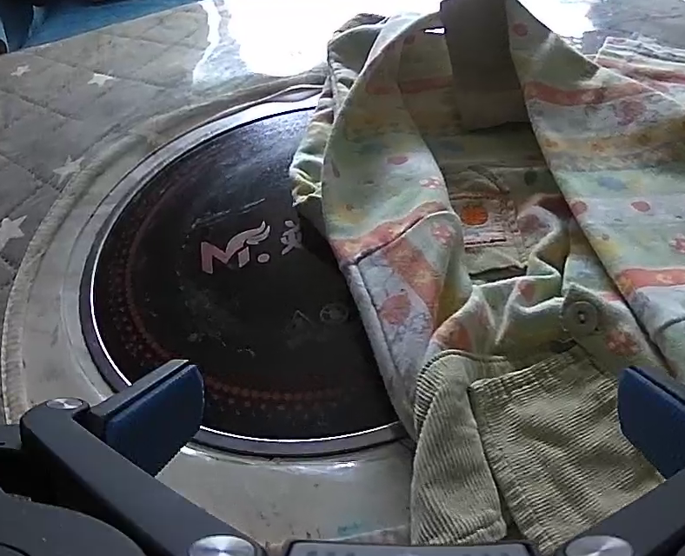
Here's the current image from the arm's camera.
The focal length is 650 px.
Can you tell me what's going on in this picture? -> A gripper with two blue-padded fingers is over a pastel patterned garment that partly covers a round black plate on a star-patterned surface.
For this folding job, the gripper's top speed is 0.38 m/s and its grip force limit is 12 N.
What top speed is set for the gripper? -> The gripper's top speed is set to 0.38 m/s.
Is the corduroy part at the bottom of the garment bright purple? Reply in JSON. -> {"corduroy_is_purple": false, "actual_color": "pale green"}
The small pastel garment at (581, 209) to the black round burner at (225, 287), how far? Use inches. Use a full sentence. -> The estimated distance from the black round burner at (225, 287) to the small pastel garment at (581, 209) is 6.5 inches.
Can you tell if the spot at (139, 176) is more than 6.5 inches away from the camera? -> Yep
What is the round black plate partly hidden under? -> The patterned garment.
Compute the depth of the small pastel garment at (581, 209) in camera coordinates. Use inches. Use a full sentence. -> Measured from the camera, the small pastel garment at (581, 209) is 10.8 inches away.
